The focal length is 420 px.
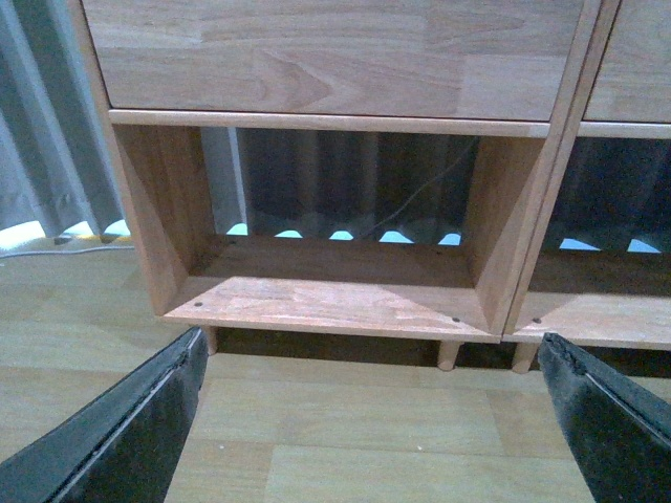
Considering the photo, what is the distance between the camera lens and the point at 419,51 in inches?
17.88

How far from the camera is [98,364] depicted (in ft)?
2.585

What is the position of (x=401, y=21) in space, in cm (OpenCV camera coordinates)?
(7.0, -25.0, 44.0)

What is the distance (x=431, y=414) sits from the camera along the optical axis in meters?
0.713

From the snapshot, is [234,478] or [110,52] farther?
[234,478]

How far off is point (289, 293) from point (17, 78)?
0.778 m

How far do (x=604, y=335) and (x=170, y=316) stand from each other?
70.6cm

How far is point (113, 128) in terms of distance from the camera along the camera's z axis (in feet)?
1.718

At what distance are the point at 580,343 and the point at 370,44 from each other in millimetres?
550

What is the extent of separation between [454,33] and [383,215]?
50.9 cm

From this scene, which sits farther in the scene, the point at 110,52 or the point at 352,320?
the point at 352,320

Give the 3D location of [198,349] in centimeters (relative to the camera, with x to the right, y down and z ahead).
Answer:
(-3.1, 2.1, 9.5)

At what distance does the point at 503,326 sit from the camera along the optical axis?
25.88 inches

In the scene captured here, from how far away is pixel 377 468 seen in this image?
2.068ft

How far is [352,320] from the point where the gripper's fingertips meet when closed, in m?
0.599

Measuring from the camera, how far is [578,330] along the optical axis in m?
0.675

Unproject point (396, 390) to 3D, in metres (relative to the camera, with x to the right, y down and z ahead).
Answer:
(0.112, 0.241, 0.757)

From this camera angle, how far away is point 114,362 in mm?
792

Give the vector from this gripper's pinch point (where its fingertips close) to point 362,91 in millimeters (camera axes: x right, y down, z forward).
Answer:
(22, -212, 378)

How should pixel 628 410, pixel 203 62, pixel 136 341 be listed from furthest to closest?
pixel 136 341
pixel 203 62
pixel 628 410

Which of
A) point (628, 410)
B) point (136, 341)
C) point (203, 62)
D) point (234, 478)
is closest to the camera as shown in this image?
point (628, 410)

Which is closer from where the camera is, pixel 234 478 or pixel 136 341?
pixel 234 478

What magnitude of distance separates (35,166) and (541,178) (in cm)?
107.1

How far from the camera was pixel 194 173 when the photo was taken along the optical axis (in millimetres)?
794

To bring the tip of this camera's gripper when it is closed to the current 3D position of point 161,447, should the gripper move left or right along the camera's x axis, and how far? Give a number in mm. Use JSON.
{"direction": "left", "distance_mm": 43}

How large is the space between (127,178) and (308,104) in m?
0.273

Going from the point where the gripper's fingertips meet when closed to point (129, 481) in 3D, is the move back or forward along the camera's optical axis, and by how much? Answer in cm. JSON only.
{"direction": "back", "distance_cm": 3.0}
